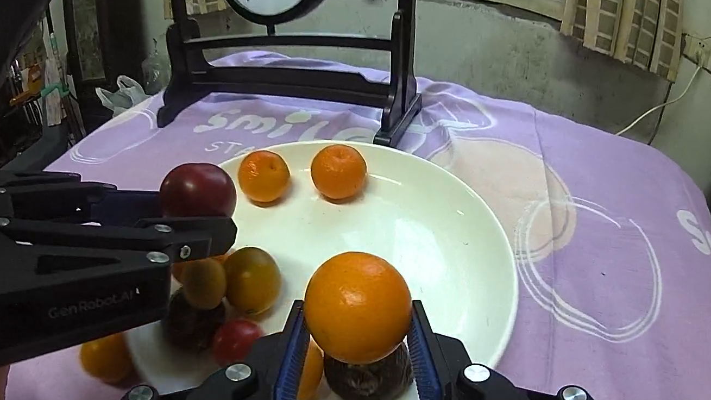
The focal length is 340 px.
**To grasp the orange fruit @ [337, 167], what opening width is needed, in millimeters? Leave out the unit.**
45

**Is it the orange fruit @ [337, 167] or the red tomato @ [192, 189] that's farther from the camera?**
orange fruit

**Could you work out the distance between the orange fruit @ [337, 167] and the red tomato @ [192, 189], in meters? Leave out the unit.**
0.139

